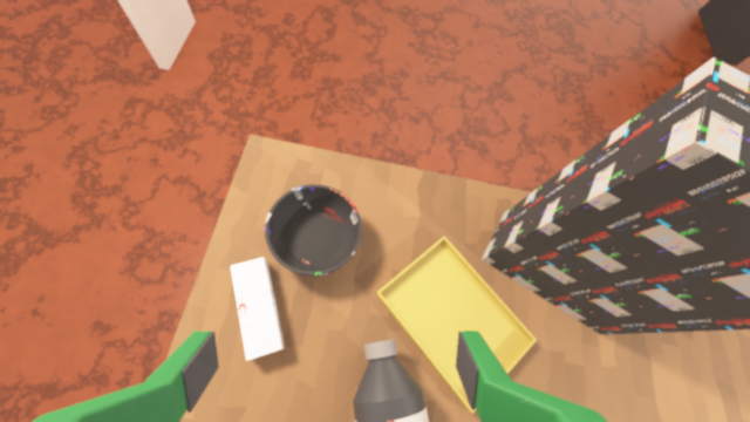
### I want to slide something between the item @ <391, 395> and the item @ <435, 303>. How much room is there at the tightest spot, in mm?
about 24mm

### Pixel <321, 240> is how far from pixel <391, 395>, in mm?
about 173mm

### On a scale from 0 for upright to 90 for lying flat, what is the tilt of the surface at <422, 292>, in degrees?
about 90 degrees

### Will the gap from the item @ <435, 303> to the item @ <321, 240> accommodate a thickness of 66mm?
no

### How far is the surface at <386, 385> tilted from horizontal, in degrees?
about 34 degrees

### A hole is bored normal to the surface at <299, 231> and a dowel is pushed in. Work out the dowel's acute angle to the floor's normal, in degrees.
about 0 degrees

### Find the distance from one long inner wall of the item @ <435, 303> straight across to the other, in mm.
about 100mm

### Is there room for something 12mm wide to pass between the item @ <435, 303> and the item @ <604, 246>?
yes

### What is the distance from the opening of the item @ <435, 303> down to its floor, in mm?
about 10mm

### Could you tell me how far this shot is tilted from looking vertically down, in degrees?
about 23 degrees

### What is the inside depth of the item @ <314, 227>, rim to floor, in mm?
about 35mm

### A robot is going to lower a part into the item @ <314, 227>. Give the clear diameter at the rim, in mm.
about 93mm

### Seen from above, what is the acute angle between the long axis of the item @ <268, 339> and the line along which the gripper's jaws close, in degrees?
about 72 degrees

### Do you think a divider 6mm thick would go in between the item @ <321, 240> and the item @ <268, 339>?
yes

